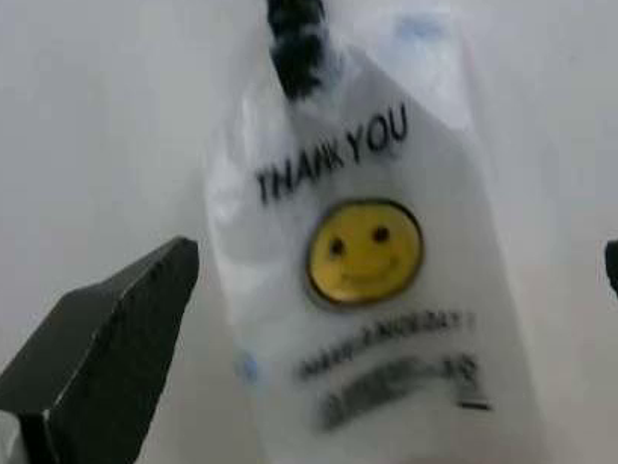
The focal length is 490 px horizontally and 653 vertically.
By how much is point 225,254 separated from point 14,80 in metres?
0.38

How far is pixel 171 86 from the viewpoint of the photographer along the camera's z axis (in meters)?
0.57

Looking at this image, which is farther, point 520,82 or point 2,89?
point 2,89

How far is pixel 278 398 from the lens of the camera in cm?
51.3

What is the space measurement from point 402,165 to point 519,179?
0.11 m

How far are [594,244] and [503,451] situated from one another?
0.17m

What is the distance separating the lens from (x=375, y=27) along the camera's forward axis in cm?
45.4

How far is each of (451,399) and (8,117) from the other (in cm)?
63.6

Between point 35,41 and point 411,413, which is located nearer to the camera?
point 411,413

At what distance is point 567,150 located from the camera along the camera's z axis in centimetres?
41.7

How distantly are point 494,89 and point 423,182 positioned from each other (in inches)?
3.61

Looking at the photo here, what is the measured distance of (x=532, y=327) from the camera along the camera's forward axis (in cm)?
46.2

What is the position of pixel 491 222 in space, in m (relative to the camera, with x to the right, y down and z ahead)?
(0.157, -0.006, 0.412)

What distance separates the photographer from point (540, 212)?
437 mm

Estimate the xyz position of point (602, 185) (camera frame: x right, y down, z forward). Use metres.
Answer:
(0.258, -0.031, 0.412)

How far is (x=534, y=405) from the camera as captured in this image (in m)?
0.41

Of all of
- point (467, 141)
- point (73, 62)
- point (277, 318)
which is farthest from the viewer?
point (73, 62)

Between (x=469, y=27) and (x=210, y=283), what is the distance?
36.9cm

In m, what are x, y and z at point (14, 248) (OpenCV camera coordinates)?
(-0.439, 0.019, 0.764)

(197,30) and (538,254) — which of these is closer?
(538,254)

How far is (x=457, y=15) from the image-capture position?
0.43m

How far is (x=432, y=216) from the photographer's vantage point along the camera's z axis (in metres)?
0.43

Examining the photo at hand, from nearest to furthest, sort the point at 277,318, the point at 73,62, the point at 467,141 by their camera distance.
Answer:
1. the point at 467,141
2. the point at 277,318
3. the point at 73,62
